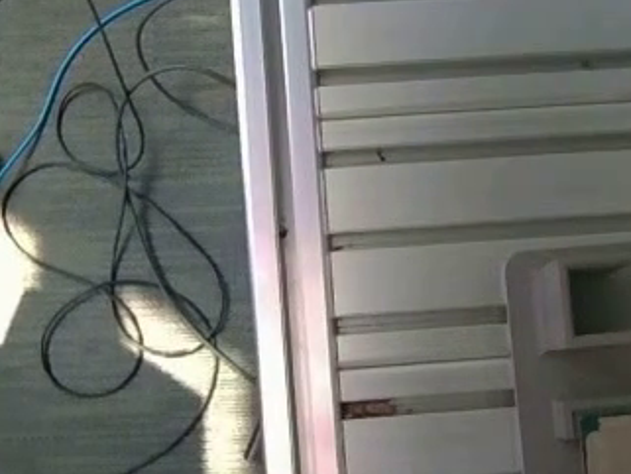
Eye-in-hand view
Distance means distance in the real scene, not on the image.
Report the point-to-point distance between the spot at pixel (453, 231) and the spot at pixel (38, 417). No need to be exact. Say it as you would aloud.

thirty-nine inches

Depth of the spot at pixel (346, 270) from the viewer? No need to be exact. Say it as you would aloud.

fifteen inches

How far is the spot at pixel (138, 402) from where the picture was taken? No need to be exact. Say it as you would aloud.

forty-seven inches

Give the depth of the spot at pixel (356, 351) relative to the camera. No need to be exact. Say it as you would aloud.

fourteen inches

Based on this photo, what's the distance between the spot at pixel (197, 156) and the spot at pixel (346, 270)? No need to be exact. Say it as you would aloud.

thirty-five inches

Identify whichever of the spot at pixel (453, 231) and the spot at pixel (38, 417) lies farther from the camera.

the spot at pixel (38, 417)

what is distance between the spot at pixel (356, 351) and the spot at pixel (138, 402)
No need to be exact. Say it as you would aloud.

thirty-five inches

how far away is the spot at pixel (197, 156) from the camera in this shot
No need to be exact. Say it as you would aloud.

forty-nine inches

